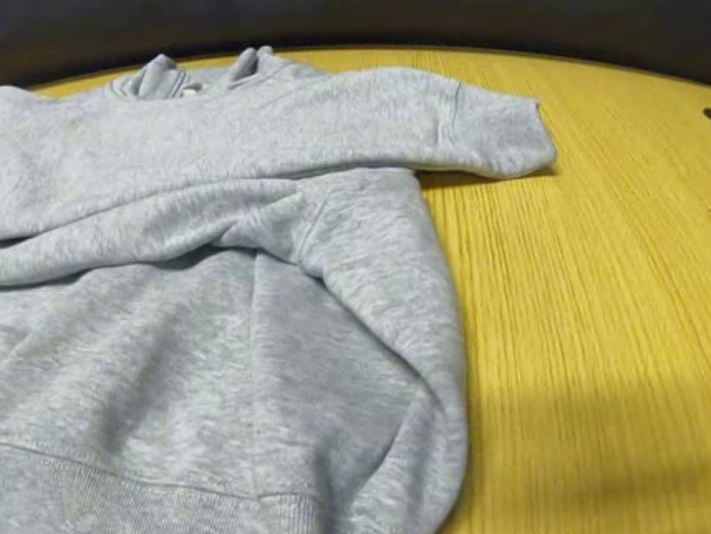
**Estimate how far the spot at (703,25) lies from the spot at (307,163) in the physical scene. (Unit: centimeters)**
~55.7 cm

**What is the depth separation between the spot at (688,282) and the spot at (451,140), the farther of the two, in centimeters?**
~9.2 cm

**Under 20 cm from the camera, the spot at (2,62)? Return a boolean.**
false

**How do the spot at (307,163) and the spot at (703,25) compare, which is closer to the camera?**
the spot at (307,163)

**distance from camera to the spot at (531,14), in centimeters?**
~50.8 cm

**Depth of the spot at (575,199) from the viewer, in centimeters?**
~28.6 cm

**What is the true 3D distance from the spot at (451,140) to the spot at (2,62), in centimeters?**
~59.9 cm

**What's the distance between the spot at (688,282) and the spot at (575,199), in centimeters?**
~8.6 cm

